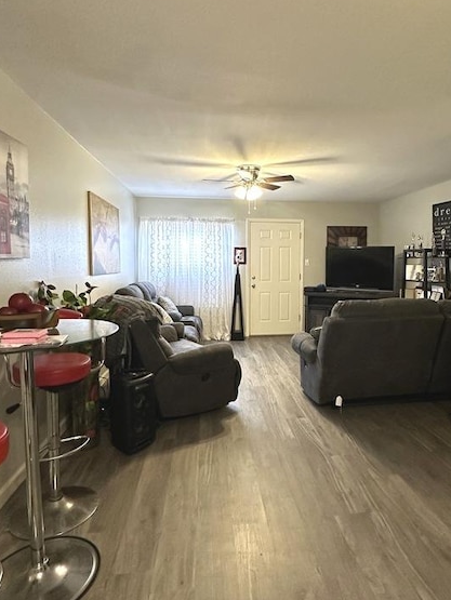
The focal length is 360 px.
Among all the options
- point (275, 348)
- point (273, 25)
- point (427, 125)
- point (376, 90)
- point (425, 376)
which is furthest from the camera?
point (275, 348)

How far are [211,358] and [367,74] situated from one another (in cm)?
233

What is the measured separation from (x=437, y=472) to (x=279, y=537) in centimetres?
118

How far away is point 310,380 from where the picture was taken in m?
3.37

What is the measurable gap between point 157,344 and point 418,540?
2102mm

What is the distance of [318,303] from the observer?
6009 mm

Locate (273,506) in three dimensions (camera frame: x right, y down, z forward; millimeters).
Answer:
(284, 1149, 2033)

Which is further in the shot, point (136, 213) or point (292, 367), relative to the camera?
point (136, 213)

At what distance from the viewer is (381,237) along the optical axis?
631 cm

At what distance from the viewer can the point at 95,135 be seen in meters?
3.12

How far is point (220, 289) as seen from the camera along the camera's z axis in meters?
6.27

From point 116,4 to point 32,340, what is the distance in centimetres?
140

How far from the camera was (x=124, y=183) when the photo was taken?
200 inches

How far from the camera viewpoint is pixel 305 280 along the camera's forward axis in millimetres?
6451

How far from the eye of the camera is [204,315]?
6316mm

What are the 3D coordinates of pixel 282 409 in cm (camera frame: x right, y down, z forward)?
(56, 100, 332)

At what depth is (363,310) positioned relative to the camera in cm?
296

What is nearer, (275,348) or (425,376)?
(425,376)

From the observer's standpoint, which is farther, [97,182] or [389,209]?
[389,209]

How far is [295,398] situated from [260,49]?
2957 millimetres

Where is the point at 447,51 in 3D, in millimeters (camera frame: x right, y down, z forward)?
(1127, -1263, 1631)

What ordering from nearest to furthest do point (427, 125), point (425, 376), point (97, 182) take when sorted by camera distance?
point (427, 125) → point (425, 376) → point (97, 182)

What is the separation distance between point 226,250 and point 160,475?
4364 millimetres
